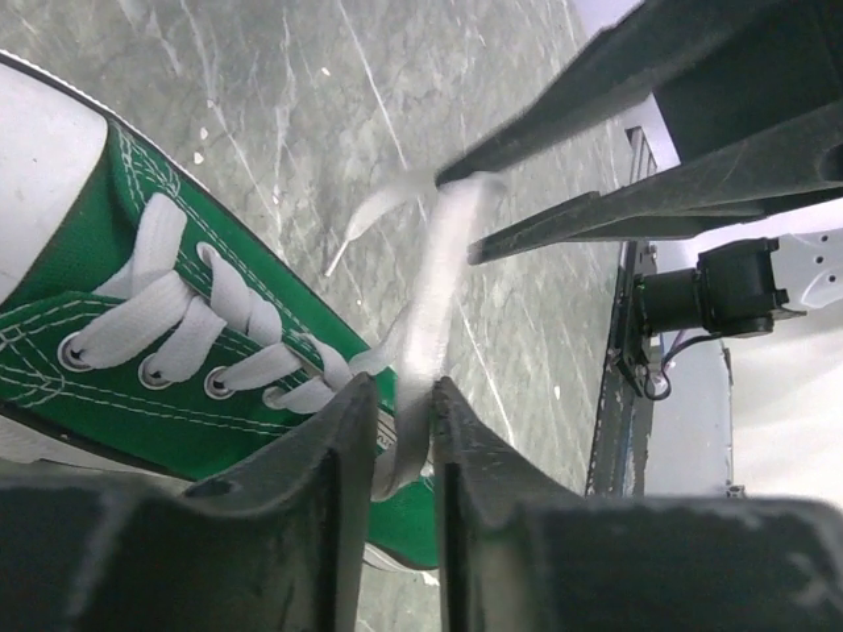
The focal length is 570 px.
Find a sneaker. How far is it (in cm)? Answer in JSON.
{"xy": [102, 336], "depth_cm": 12.4}
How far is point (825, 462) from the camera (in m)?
1.567
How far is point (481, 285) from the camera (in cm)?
35.8
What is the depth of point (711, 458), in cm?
82.4
